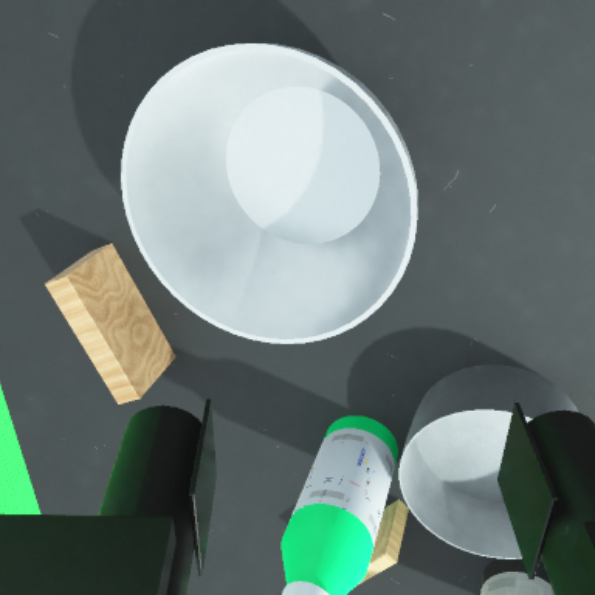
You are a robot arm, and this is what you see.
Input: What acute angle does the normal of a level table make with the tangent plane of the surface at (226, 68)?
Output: ~21°
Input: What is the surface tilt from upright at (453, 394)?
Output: ~2°
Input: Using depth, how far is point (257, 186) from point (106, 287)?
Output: ~0.129 metres
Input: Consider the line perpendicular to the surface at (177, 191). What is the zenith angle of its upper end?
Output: ~66°
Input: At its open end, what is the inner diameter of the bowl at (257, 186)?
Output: ~0.153 metres
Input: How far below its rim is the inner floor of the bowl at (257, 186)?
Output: ~0.071 metres
